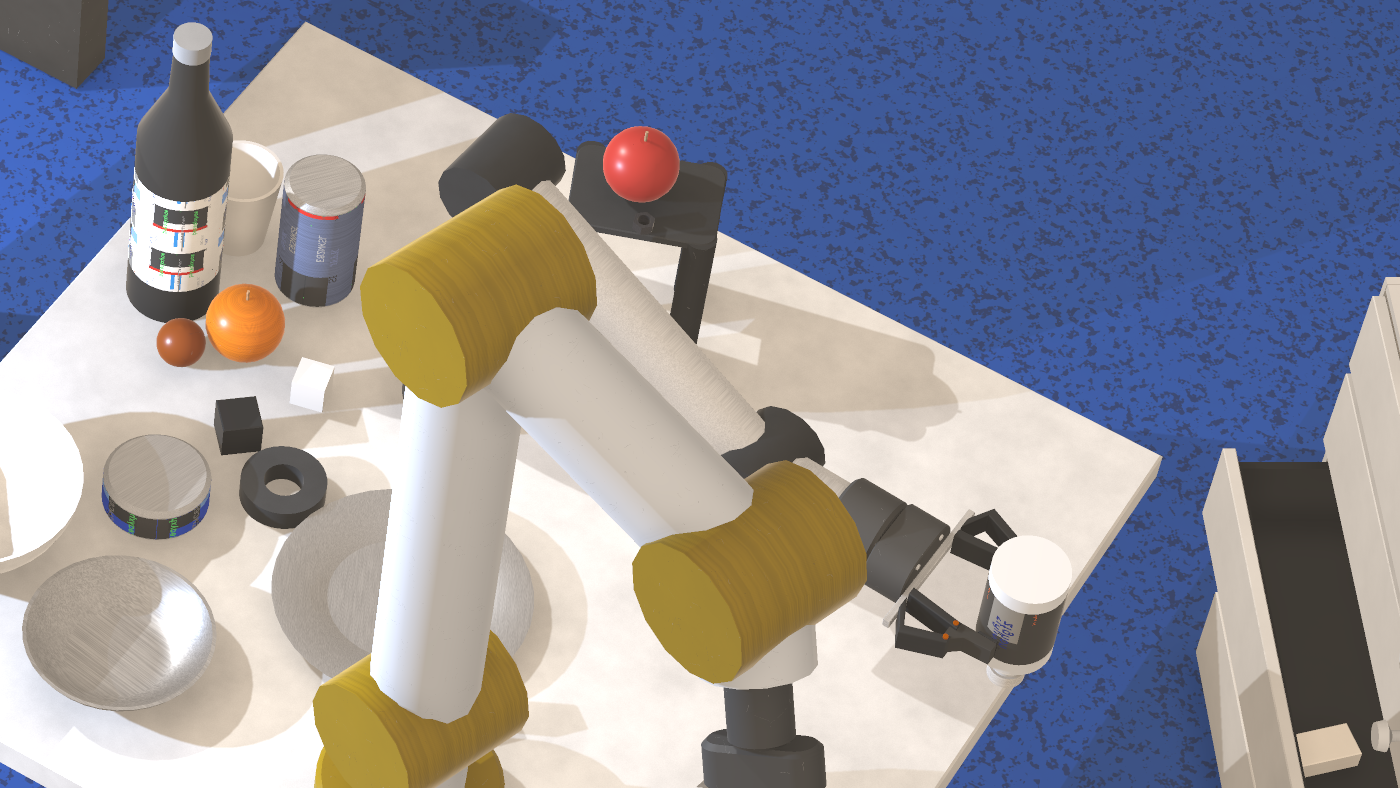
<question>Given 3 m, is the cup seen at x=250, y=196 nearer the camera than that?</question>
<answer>no</answer>
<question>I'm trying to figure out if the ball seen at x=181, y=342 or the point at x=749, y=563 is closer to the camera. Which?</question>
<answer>the point at x=749, y=563</answer>
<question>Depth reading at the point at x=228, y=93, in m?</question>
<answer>5.46 m</answer>
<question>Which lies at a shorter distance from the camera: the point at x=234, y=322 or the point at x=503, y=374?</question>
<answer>the point at x=503, y=374</answer>
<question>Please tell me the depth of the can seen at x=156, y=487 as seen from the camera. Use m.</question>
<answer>4.26 m</answer>
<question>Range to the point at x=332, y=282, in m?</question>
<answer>4.42 m</answer>
